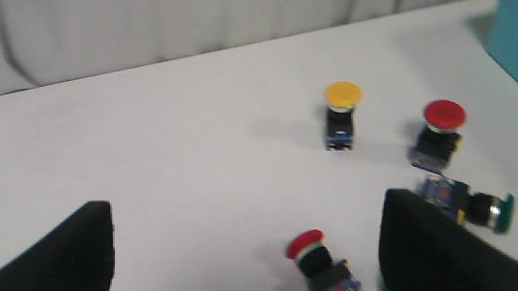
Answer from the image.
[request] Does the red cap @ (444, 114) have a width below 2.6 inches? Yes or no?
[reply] yes
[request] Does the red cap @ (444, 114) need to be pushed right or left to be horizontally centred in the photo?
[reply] left
